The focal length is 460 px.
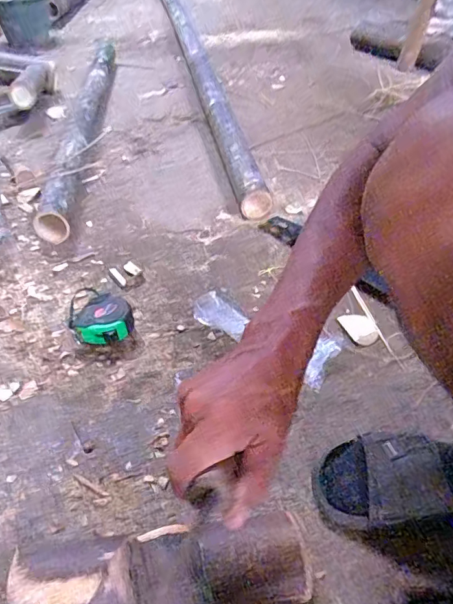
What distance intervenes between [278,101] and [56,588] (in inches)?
53.09

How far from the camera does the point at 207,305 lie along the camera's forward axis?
747 millimetres

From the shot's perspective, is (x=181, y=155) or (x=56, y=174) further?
(x=181, y=155)

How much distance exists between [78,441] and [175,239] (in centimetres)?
46.0

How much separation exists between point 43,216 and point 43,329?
246 millimetres

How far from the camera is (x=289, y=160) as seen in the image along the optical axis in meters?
1.153

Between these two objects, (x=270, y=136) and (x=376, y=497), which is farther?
(x=270, y=136)

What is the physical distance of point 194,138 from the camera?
1185 mm

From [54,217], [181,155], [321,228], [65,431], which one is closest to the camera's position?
[321,228]

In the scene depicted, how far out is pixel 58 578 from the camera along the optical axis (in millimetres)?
380

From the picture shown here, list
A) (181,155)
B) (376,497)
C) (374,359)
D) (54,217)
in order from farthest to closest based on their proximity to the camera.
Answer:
1. (181,155)
2. (54,217)
3. (374,359)
4. (376,497)

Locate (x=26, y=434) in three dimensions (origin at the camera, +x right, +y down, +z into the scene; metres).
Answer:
(-0.257, 0.170, 0.553)

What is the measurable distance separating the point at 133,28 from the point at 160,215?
1.272 meters

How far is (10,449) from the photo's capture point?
534 mm

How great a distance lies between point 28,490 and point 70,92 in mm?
1266

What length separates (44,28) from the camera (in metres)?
1.921

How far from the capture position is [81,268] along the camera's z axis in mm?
802

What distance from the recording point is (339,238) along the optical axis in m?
0.416

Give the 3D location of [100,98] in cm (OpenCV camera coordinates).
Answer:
(-35.3, -56.1, 127.7)

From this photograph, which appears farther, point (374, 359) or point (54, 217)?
point (54, 217)

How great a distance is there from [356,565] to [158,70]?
1610 mm

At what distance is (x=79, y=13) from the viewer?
6.675ft

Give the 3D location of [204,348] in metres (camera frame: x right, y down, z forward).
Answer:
(-0.035, 0.072, 0.691)
